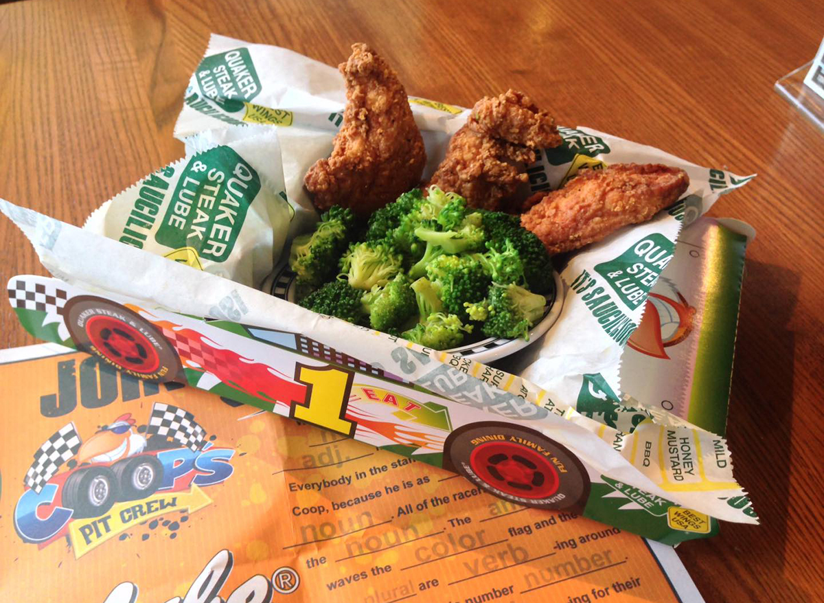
Prompt: Please report the distance between the lens and the breaded chicken piece at (369, 141). Roughly is fine.
Response: 46 cm or so.

Prompt: Is the distance from the camera to point (4, 108) greater than the distance to point (127, 228)? Return a boolean.
Response: True

Prompt: Which of the two, the green broccoli at (522, 246) or point (800, 225), is further from the camera?
Response: Point (800, 225), I'd say.

Prompt: For this image, determine the depth of point (617, 334). Roughly is fine.
Response: That's 39 cm.

Prompt: Between the breaded chicken piece at (369, 141) and the green broccoli at (522, 246), what's the distance? Roughly is fine.
Response: About 10 cm apart.

